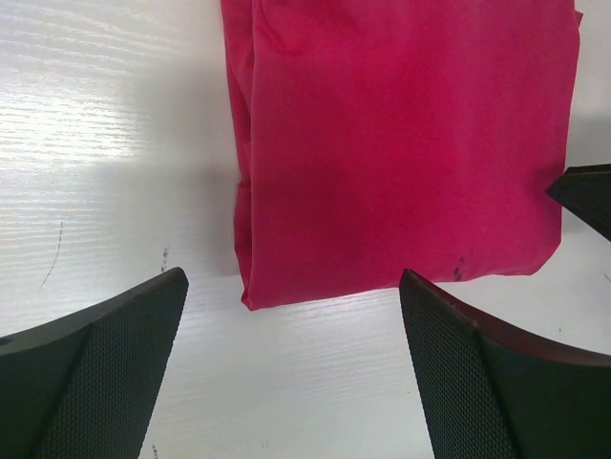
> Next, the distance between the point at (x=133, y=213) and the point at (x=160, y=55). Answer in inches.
~3.3 in
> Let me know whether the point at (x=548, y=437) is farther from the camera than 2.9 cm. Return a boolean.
true
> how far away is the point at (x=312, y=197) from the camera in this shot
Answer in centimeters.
It's 19.0 cm away.
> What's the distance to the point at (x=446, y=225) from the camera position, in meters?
I'd estimate 0.215 m.
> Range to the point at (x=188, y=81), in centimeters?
It's roughly 19.7 cm from the lens.
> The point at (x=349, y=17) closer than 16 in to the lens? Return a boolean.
true
